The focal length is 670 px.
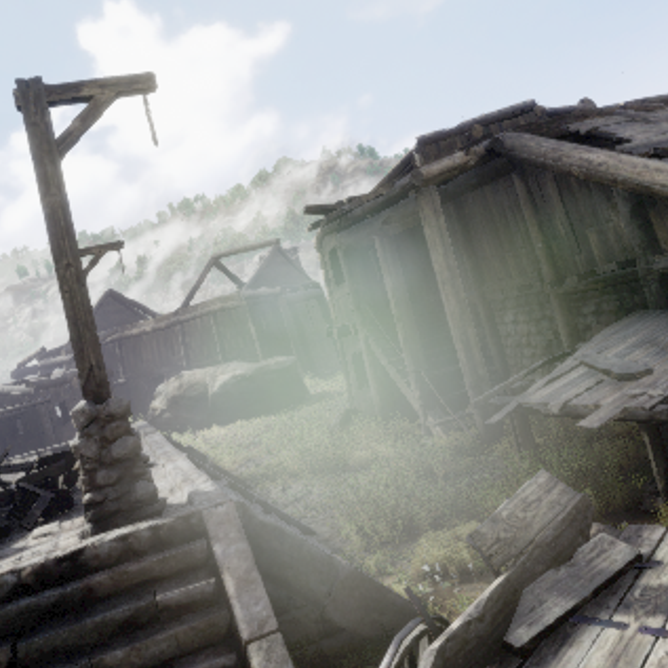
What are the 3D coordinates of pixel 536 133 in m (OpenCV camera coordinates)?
(4.00, -4.06, 13.64)

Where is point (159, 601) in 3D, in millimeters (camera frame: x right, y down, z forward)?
(-1455, 2150, 5708)

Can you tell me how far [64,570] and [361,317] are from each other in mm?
12007

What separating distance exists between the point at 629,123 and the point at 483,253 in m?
3.90

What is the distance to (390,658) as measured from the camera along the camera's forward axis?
15.0 ft

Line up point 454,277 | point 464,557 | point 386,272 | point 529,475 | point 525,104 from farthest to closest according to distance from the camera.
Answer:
point 525,104 > point 386,272 > point 454,277 > point 529,475 > point 464,557

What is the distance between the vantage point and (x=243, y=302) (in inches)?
1397

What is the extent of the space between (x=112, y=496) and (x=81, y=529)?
413 millimetres

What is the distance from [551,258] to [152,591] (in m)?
10.1

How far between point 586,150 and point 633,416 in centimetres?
561

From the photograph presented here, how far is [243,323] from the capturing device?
35784 mm

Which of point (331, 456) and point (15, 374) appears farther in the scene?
point (15, 374)

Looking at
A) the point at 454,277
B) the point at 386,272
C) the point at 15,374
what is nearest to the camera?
the point at 454,277

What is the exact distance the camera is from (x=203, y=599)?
580 centimetres

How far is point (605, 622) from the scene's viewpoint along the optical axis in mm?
4921

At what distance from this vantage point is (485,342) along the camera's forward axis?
1644cm

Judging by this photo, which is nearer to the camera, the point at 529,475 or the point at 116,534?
the point at 116,534

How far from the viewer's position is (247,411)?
27254 millimetres

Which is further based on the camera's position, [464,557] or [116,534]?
[464,557]

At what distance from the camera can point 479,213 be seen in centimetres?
1524

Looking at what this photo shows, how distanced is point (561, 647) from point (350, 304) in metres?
13.8

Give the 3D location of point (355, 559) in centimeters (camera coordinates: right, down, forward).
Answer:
(21, 279, 907)

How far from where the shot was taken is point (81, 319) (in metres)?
6.81
